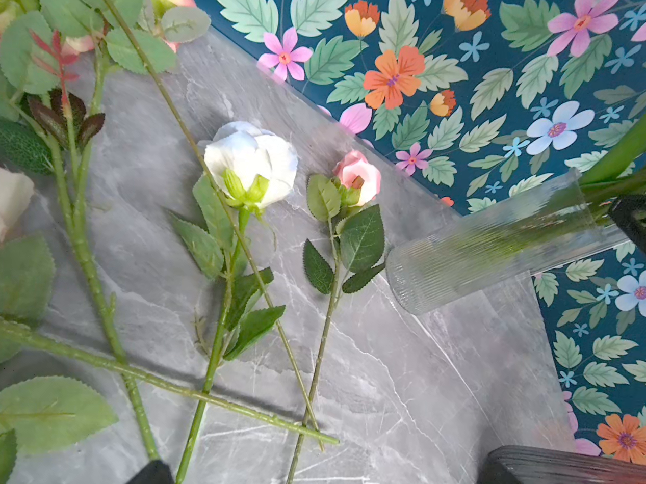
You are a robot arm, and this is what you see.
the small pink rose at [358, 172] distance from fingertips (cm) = 32.0
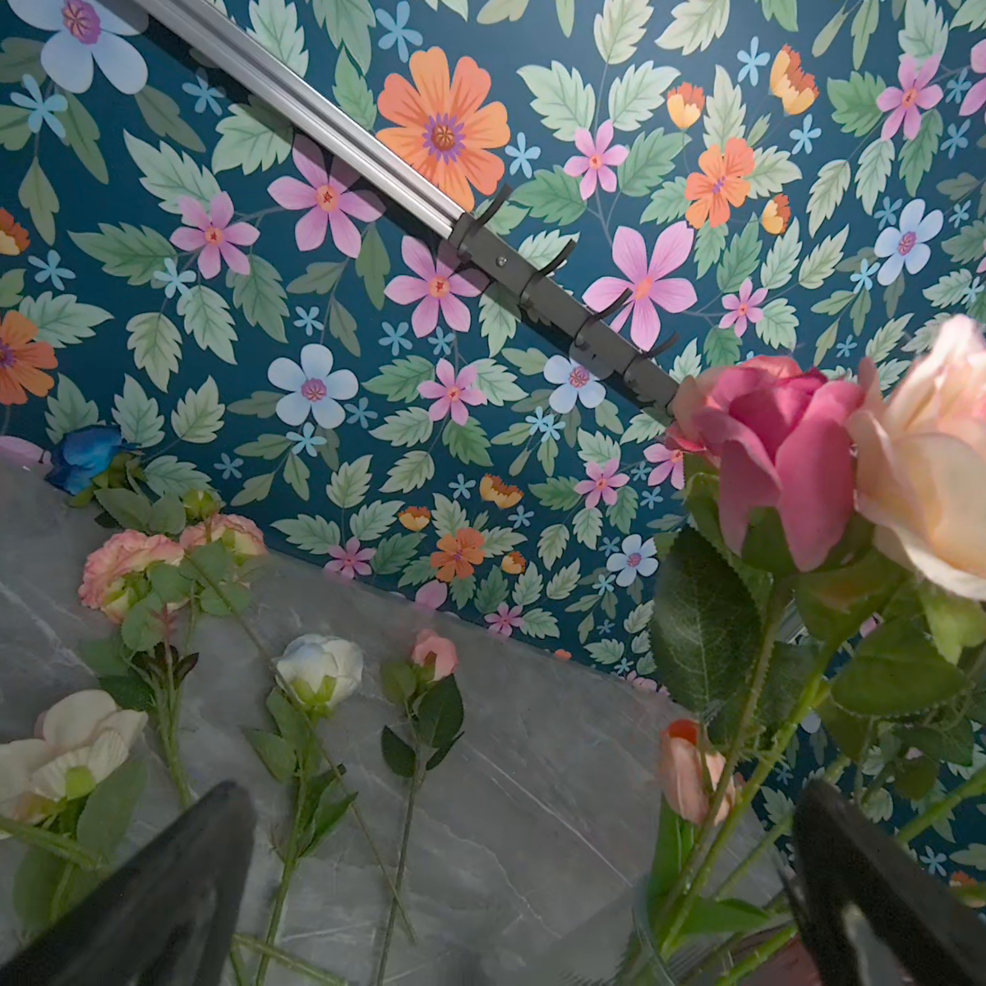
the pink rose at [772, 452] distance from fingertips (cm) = 10.9
